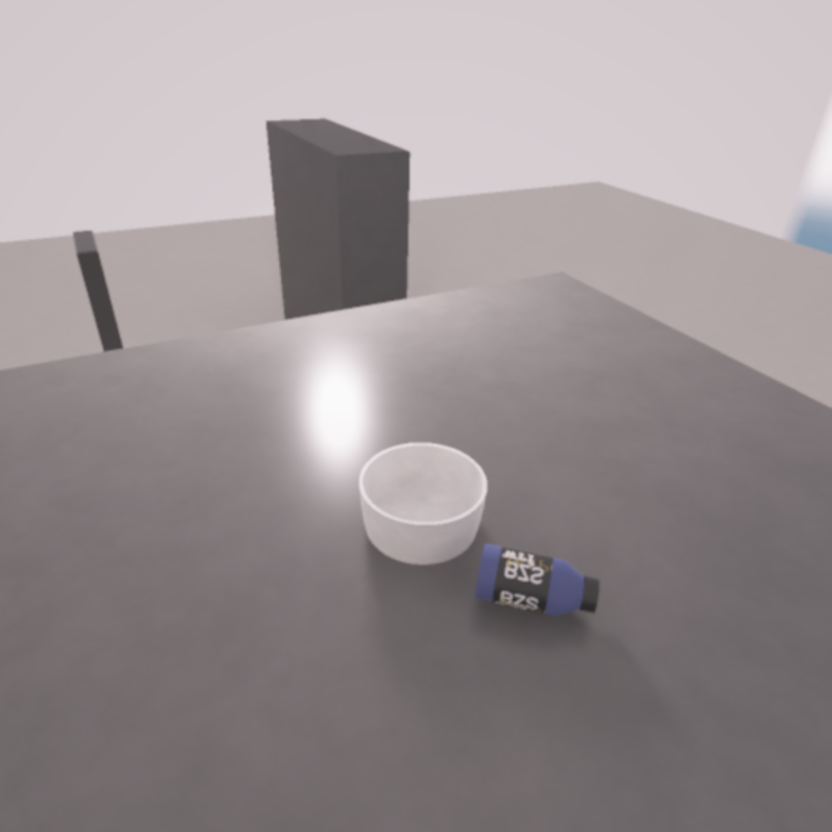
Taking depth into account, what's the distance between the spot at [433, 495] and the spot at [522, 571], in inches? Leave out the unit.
7
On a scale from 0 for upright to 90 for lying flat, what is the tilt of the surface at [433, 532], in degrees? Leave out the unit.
2
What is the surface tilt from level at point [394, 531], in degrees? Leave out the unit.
87
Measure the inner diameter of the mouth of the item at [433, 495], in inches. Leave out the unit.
5
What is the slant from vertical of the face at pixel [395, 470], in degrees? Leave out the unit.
5
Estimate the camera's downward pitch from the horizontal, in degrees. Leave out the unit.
33
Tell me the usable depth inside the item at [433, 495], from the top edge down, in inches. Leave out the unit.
2
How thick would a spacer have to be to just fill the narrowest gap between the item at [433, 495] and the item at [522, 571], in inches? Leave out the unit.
1
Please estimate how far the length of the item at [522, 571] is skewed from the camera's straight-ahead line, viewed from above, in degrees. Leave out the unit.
76
